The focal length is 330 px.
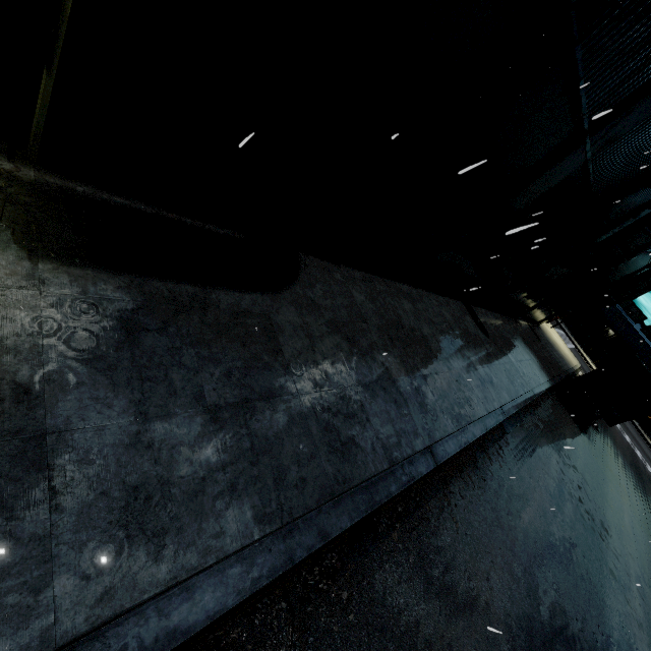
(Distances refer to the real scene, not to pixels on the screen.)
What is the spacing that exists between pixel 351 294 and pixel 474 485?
4592mm

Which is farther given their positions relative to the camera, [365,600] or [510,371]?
[510,371]

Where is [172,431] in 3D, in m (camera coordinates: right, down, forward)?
(-1.37, 0.95, 2.91)

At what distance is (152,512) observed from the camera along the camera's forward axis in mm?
2490

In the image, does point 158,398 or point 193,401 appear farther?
point 193,401

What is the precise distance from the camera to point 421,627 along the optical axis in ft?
12.8

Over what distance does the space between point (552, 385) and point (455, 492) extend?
14.6 meters

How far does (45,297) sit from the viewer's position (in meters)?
2.79

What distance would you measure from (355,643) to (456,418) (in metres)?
4.66

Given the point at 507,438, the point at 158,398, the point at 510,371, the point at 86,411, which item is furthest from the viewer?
the point at 510,371

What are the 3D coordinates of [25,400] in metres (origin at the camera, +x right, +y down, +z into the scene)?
(-2.15, 0.54, 2.34)

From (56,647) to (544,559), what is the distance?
855 centimetres

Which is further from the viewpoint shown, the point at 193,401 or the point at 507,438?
the point at 507,438

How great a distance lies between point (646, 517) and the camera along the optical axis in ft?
54.5

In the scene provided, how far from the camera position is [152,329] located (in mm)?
3305

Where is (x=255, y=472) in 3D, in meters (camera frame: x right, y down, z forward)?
(-0.69, 1.46, 3.24)

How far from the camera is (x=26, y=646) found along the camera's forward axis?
1.79m

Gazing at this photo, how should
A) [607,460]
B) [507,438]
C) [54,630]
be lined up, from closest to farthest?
1. [54,630]
2. [507,438]
3. [607,460]

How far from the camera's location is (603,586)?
8234mm

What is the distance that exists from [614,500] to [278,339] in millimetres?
17639

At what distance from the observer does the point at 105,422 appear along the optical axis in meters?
2.60

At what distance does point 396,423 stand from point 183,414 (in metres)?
3.49

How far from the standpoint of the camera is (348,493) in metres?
3.86
